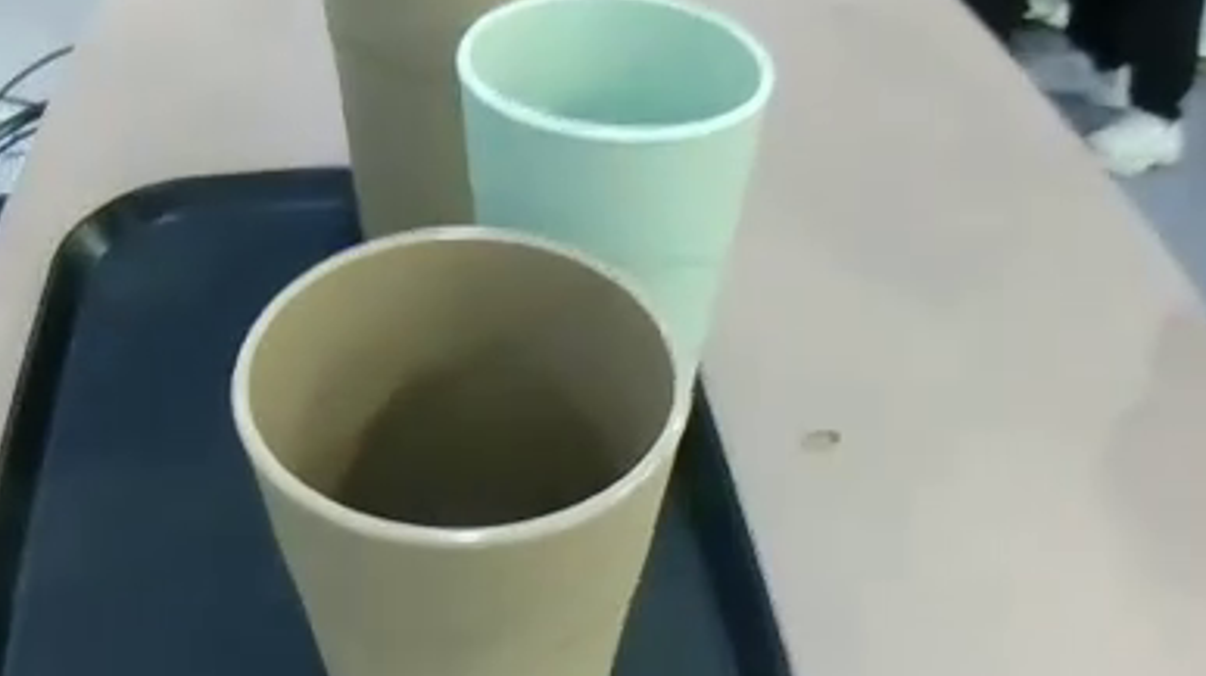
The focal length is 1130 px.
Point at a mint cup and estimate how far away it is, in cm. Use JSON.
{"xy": [606, 188], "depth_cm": 27.9}
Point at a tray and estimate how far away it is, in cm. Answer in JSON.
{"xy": [132, 609], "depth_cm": 35.6}
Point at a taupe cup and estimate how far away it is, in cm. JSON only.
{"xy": [459, 406], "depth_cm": 27.3}
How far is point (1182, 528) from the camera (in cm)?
38.9
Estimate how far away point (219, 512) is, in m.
0.385
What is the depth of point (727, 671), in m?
0.343
